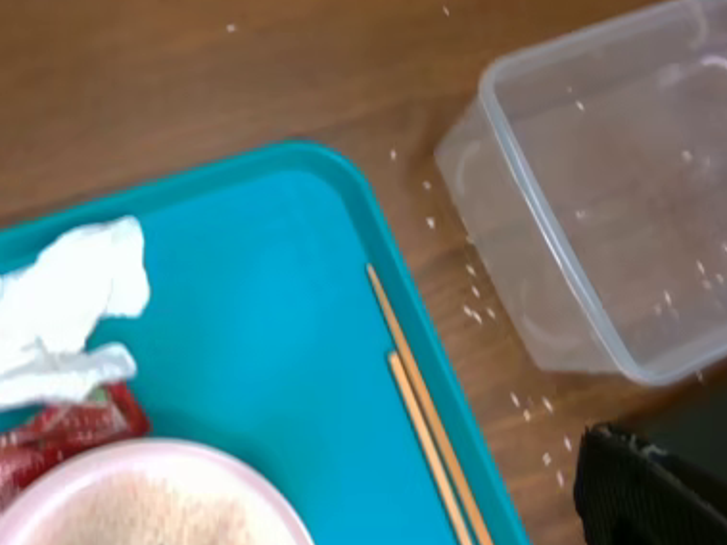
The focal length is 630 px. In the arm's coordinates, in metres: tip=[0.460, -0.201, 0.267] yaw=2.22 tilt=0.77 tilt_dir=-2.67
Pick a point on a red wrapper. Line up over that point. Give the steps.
Red wrapper: at (70, 428)
Where the gripper would land: (195, 424)
Gap right in the picture ≈ -0.066 m
Gap up in the picture ≈ -0.003 m
Picture right, in the arm's axes = (cos(yaw), sin(yaw)) = (cos(2.22), sin(2.22)) = (-0.605, 0.797)
Picture up, in the arm's axes = (-sin(yaw), cos(yaw)) = (-0.797, -0.605)
Move = gap right · picture right + gap up · picture up = -0.066 · (-0.605, 0.797) + (-0.003) · (-0.797, -0.605) = (0.042, -0.051) m
Target = tip + move = (0.460, -0.201) + (0.042, -0.051) = (0.502, -0.252) m
Length of the move = √(0.042² + (-0.051)²) = 0.066 m
Lined up before the move (within 0.02 m)? 0.066 ≥ 0.02, so no
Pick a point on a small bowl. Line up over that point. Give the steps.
Small bowl: at (167, 457)
Where the gripper would land: (195, 424)
Gap right in the picture ≈ -0.015 m
Gap up in the picture ≈ -0.016 m
Picture right, in the arm's axes = (cos(yaw), sin(yaw)) = (cos(2.22), sin(2.22)) = (-0.605, 0.797)
Picture up, in the arm's axes = (-sin(yaw), cos(yaw)) = (-0.797, -0.605)
Move = gap right · picture right + gap up · picture up = -0.015 · (-0.605, 0.797) + (-0.016) · (-0.797, -0.605) = (0.022, -0.002) m
Target = tip + move = (0.460, -0.201) + (0.022, -0.002) = (0.482, -0.203) m
Length of the move = √(0.022² + (-0.002)²) = 0.022 m
Lined up before the move (within 0.02 m)? 0.022 ≥ 0.02, so no
